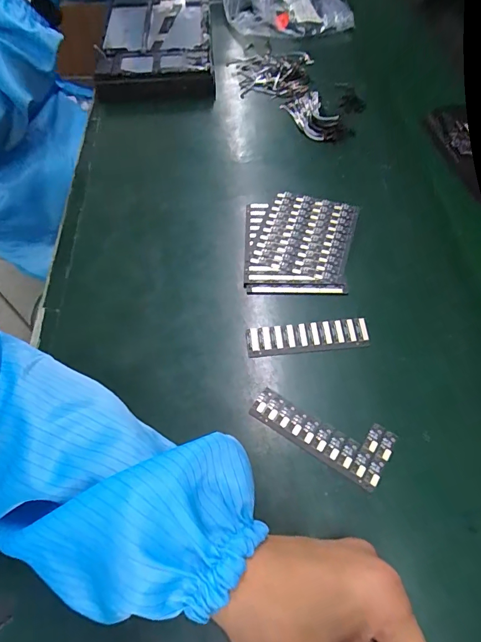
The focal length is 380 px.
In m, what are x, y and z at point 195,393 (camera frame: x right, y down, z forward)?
(-0.035, 0.057, 0.298)

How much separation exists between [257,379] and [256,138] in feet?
1.082

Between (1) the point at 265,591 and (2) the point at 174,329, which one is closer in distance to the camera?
(1) the point at 265,591

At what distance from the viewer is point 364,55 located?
579mm

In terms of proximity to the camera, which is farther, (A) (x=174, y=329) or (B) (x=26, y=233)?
(B) (x=26, y=233)

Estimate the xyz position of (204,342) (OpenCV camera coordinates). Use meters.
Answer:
(-0.031, 0.018, 0.321)

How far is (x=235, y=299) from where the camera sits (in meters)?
0.342

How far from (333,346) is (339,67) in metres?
0.494

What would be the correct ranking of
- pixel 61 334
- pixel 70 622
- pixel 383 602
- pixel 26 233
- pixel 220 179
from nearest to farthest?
pixel 383 602 < pixel 70 622 < pixel 61 334 < pixel 220 179 < pixel 26 233

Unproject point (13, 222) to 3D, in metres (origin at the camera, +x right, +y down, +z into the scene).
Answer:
(-0.391, -0.169, 0.655)

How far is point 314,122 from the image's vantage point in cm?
47.1

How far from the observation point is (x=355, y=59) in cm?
58.7

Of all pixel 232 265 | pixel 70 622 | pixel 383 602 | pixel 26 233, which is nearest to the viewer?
pixel 383 602

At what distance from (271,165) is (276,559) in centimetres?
38.7

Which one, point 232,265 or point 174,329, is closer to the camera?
point 174,329

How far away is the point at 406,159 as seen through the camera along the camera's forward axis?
441 millimetres

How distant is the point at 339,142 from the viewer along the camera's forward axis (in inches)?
17.90

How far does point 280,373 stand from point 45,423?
6.62 inches

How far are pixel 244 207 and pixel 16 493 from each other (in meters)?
0.311

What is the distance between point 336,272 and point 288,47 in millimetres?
460

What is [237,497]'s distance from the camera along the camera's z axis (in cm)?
20.7

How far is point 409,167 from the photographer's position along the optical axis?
43.5 cm

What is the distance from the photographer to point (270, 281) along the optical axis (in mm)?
347
